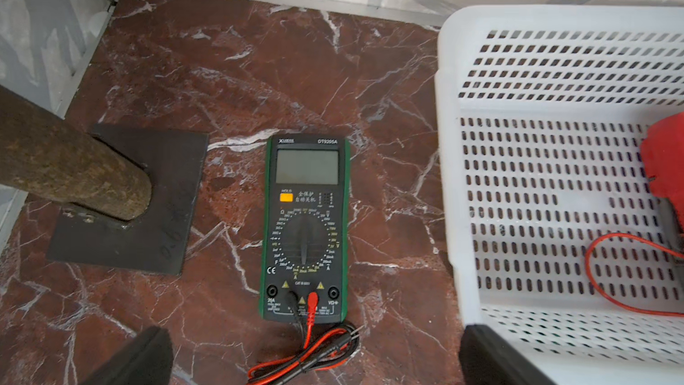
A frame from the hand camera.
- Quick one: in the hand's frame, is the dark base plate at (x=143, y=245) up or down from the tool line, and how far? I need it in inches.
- Down by 4.6 inches.
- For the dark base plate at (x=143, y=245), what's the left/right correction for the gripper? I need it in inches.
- Left by 6.8 inches.
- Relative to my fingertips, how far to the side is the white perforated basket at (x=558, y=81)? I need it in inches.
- Right by 9.9 inches.
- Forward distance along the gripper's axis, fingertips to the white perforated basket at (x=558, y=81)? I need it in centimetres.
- Roughly 25.3 centimetres.
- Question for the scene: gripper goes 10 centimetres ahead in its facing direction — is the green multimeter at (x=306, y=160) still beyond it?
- Yes.
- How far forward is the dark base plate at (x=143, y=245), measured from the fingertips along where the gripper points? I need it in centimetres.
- Roughly 18.2 centimetres.
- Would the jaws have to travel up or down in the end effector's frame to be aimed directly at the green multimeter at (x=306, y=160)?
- Down.
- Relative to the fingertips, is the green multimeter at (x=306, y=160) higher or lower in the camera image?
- Higher.
